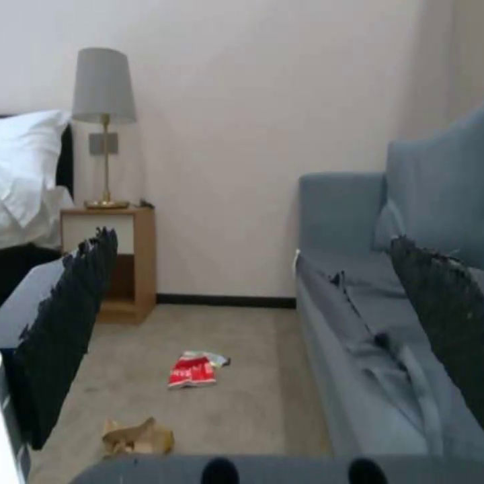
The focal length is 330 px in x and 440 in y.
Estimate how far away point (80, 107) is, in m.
1.61
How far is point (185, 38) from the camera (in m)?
1.84
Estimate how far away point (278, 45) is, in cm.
179.1
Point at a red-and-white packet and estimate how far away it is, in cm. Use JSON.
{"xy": [191, 370], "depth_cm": 119.5}
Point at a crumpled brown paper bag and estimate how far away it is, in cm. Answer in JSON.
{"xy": [136, 437], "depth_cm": 84.0}
